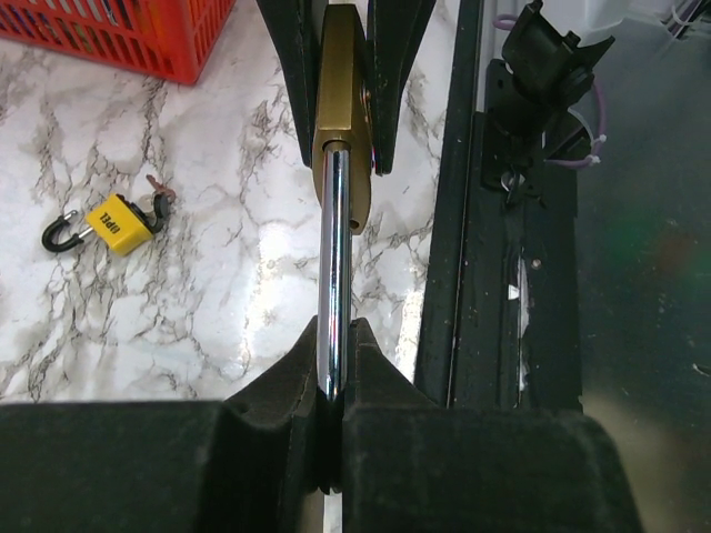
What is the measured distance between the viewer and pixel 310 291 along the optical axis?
40.9 centimetres

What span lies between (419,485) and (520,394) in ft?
1.336

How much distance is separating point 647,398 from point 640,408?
0.53 inches

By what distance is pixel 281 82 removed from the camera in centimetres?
50.1

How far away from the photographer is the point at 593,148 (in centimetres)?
52.6

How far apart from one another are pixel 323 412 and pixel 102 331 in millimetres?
360

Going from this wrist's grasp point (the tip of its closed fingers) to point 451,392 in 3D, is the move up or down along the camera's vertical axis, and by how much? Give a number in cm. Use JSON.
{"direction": "down", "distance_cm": 9.2}

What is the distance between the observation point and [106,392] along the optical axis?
0.350 metres

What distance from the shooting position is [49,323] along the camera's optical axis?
0.364 m

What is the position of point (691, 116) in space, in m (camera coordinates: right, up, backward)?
(0.445, 0.208, -0.575)

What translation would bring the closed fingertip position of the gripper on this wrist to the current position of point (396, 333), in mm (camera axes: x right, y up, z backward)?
(41, -39, -256)

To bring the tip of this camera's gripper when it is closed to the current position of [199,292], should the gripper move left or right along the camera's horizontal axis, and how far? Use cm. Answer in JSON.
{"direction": "left", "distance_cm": 13.8}

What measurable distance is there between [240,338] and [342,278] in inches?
12.04

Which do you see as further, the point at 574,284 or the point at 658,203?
the point at 658,203

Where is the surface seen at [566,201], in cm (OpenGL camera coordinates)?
(23.6, 8.0, -49.1)

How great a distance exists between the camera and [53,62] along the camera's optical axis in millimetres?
466

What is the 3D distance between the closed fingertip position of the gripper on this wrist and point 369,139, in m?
0.062

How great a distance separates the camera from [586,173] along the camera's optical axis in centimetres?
51.2

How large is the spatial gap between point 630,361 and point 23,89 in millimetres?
678

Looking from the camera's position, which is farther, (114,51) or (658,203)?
(658,203)

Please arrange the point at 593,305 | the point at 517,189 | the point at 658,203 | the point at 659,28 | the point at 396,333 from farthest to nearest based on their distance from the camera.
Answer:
the point at 659,28 > the point at 658,203 > the point at 517,189 > the point at 593,305 > the point at 396,333

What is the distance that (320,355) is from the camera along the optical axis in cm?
9.7

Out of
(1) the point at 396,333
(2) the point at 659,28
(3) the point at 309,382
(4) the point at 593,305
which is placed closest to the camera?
(3) the point at 309,382

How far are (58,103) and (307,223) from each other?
29.0 centimetres

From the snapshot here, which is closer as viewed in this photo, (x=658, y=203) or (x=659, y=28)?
(x=658, y=203)

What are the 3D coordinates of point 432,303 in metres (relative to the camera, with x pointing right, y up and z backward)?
(0.073, -0.031, -0.428)

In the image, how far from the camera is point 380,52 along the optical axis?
0.391 feet
